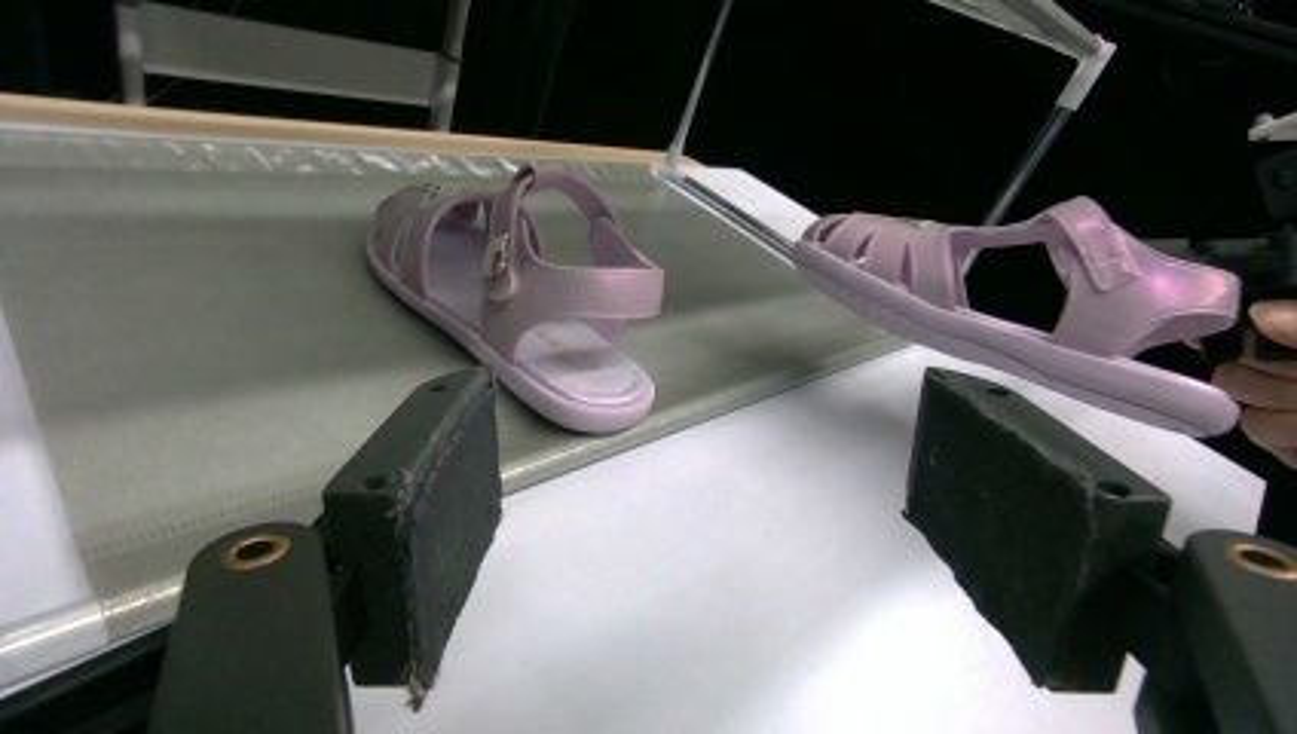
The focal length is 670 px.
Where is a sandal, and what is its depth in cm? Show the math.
Pixel: (1151, 298)
Edges: (1003, 369), (1062, 202)
Apparent size = √((1062 - 1003)² + (369 - 202)²) = 177 px
Physical size ≈ 6.7 cm
Distance from the camera = focal length × physical size / apparent size = 670 × 6.7 / 177 = 25.4 cm
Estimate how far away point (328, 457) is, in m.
0.209
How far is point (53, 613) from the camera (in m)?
0.145
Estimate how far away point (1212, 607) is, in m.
0.061
